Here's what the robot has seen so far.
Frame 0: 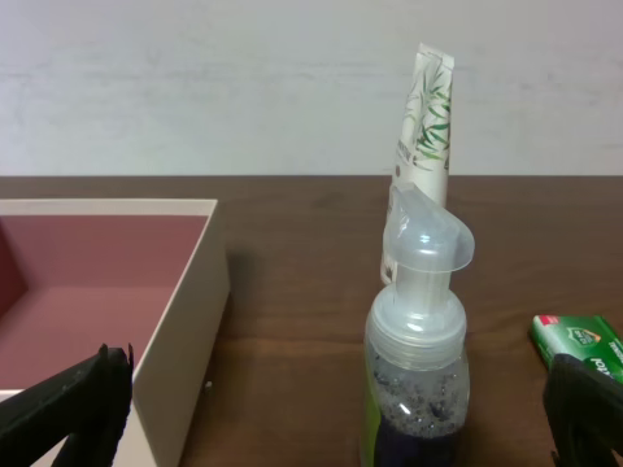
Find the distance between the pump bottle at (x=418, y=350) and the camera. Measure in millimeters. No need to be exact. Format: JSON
{"result_mm": 160}

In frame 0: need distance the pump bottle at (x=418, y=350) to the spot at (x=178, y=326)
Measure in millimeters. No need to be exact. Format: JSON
{"result_mm": 149}

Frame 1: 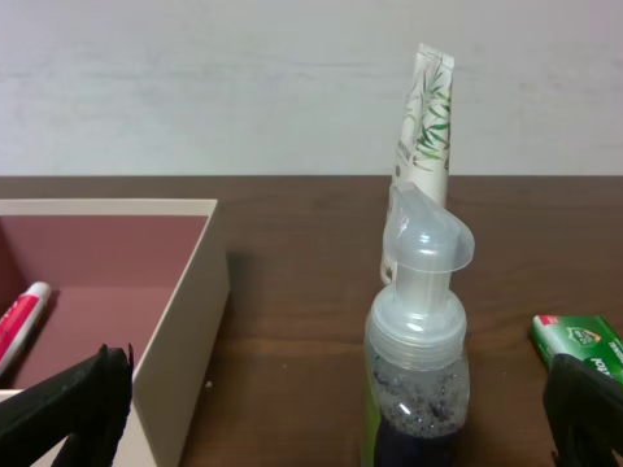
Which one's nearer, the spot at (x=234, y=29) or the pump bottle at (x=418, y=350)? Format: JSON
{"result": "pump bottle at (x=418, y=350)"}

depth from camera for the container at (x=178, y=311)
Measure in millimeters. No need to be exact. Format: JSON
{"result_mm": 251}

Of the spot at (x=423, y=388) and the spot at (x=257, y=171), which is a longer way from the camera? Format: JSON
{"result": "spot at (x=257, y=171)"}

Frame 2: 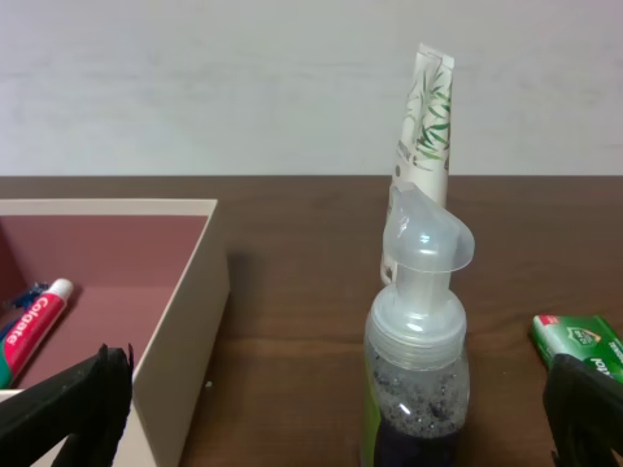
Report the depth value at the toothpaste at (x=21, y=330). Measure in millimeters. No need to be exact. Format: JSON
{"result_mm": 326}

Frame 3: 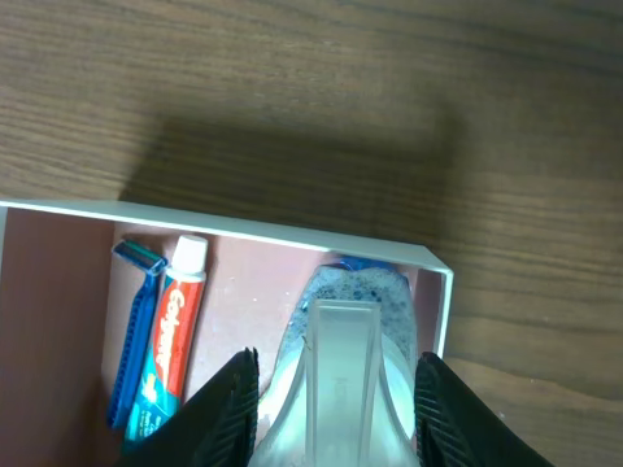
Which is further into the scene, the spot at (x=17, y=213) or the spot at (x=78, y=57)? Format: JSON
{"result": "spot at (x=78, y=57)"}

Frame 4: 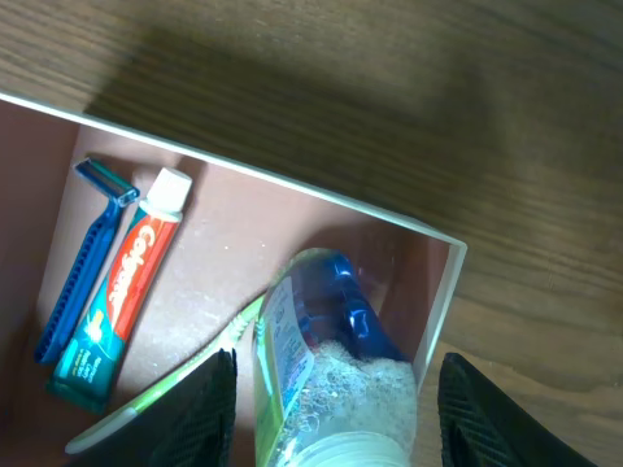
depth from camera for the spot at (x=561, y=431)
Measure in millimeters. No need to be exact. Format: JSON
{"result_mm": 244}

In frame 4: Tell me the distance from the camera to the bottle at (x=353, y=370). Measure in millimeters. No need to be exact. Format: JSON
{"result_mm": 118}

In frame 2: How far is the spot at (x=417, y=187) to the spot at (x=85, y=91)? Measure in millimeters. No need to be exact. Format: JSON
{"result_mm": 491}

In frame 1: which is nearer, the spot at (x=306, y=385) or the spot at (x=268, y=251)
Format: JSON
{"result": "spot at (x=306, y=385)"}

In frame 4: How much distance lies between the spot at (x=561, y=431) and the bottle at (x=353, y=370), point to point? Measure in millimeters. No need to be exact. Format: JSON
{"result_mm": 205}

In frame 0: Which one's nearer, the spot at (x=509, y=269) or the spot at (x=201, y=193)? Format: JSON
{"result": "spot at (x=509, y=269)"}

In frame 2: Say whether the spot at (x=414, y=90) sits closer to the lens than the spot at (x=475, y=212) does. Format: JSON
{"result": true}

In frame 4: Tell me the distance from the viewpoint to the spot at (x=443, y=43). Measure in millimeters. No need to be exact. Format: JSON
{"result_mm": 219}

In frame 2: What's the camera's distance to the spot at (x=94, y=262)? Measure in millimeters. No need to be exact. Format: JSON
{"result_mm": 379}

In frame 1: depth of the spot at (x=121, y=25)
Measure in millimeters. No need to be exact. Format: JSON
{"result_mm": 523}

